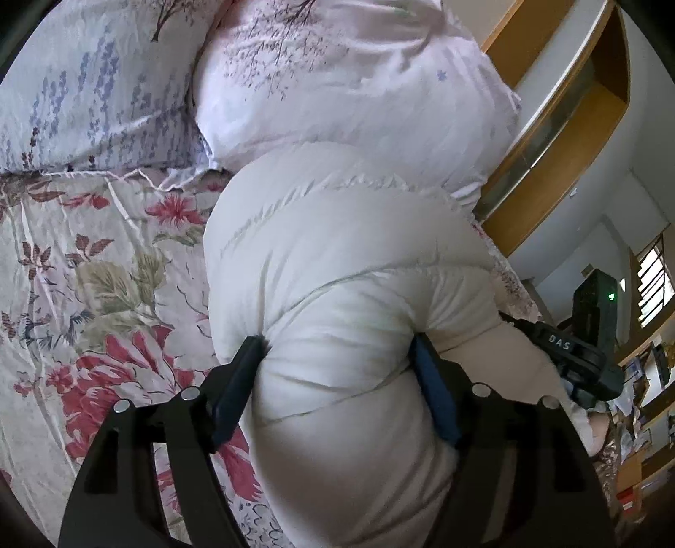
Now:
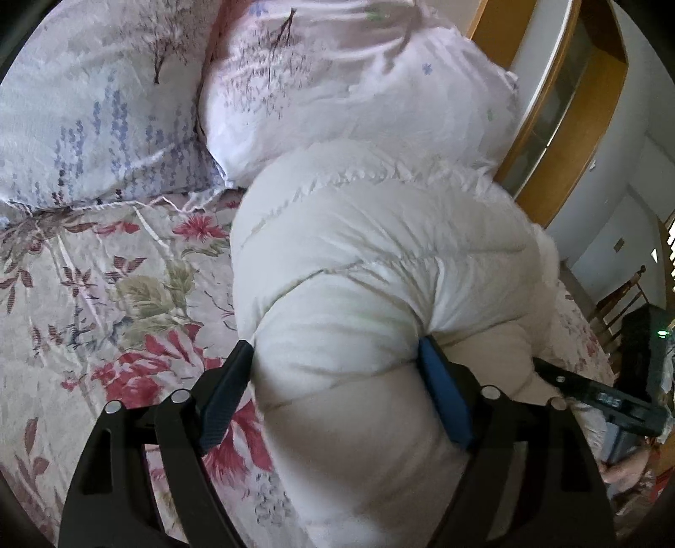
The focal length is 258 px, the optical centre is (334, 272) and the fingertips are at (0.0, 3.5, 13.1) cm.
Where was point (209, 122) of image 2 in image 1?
[203, 92]
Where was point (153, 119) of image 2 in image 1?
[143, 81]
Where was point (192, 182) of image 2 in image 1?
[173, 157]
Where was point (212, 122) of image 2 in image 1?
[206, 93]
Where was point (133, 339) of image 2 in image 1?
[93, 340]
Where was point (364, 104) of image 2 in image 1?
[373, 100]
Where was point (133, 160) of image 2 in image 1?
[113, 124]
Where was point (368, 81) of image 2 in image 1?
[382, 77]
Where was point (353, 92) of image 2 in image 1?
[364, 85]
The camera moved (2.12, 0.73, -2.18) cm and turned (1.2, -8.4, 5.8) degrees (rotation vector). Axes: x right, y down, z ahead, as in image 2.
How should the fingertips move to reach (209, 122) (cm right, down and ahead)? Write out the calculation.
Match in image 1: (203, 92)
Lens distortion: too large to triangulate
Depth by eye: about 21.6 cm
Right of the camera: about -13.2 cm
Down from the camera: about -16.0 cm
From the fingertips = (right, down, depth) - fingertips = (-13.2, -16.0, 21.6) - (0.0, 3.5, 13.1) = (-13.2, -19.5, 8.5) cm
Is that point where the fingertips would close? no
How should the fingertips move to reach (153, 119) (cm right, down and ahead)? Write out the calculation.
Match in image 1: (143, 81)
Lens distortion: too large to triangulate
Depth by eye: about 17.2 cm
Right of the camera: about -17.6 cm
Down from the camera: about -14.9 cm
From the fingertips = (right, down, depth) - fingertips = (-17.6, -14.9, 17.2) - (0.0, 3.5, 13.1) = (-17.6, -18.4, 4.1) cm
Is that point where the fingertips would close? no
